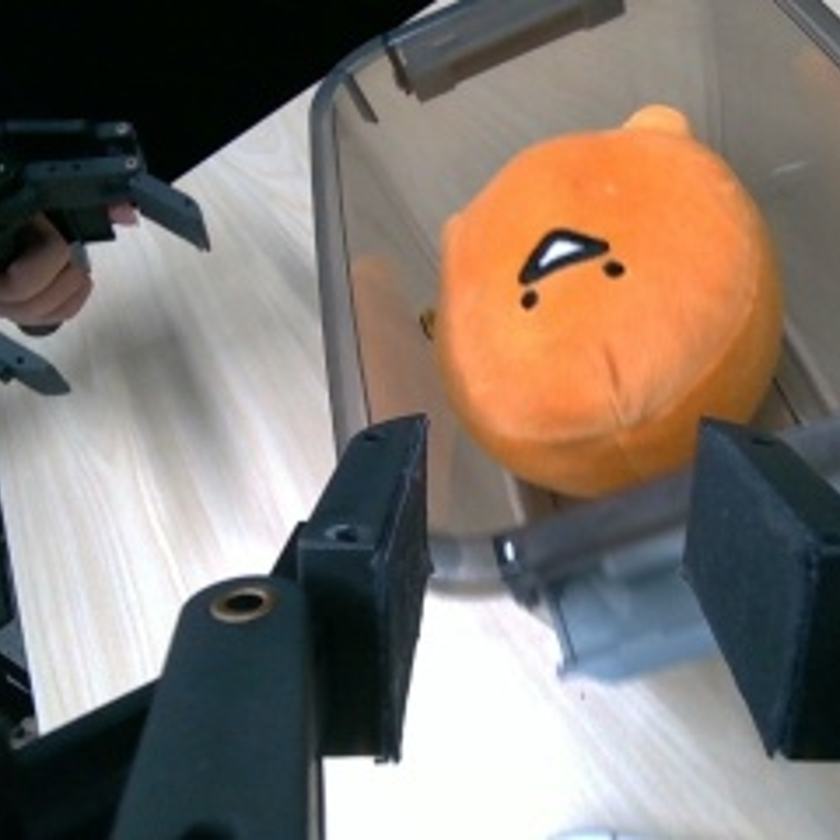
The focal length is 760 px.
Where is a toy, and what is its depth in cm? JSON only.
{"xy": [607, 306], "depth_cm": 21.8}
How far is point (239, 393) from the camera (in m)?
0.41
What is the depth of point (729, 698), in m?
0.25
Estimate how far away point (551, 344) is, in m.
0.22
